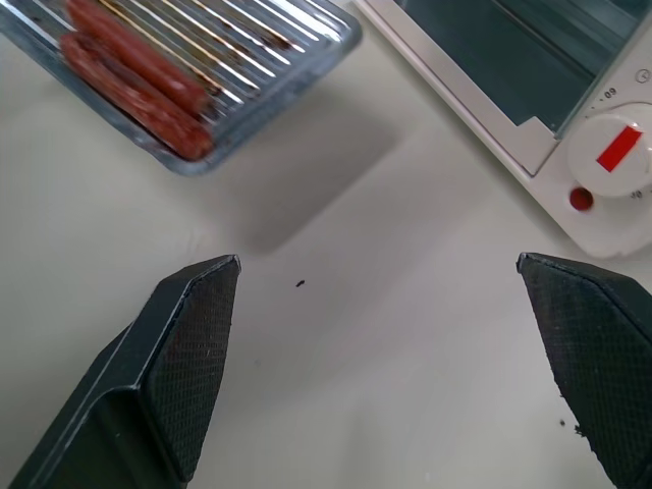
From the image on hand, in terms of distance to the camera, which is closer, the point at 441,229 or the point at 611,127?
the point at 611,127

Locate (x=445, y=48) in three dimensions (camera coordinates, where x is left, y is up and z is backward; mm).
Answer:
(-82, 128, -261)

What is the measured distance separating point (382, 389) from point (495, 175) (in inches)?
6.64

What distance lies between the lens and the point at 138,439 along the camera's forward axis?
61 mm

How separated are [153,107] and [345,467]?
18.1 cm

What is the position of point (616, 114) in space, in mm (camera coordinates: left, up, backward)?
(-127, 56, -170)

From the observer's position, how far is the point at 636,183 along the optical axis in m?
0.178

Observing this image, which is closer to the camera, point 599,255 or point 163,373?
point 163,373

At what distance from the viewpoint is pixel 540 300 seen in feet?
0.305

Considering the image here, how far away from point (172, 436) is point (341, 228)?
191mm

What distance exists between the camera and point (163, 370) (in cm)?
6.1

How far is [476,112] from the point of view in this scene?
251mm

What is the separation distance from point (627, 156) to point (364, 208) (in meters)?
0.135

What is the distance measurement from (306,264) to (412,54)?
0.559 ft

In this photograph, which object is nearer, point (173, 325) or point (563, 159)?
point (173, 325)

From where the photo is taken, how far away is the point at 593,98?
0.177 metres

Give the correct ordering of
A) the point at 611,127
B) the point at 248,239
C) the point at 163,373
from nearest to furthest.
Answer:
1. the point at 163,373
2. the point at 611,127
3. the point at 248,239

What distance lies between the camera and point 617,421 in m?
0.067

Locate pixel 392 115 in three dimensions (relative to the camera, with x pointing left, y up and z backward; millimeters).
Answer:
(-54, 97, -301)

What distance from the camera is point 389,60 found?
13.05 inches

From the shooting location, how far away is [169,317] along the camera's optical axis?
6.7 cm

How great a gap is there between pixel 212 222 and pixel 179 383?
18.2 cm

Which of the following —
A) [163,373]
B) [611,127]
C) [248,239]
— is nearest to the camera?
[163,373]
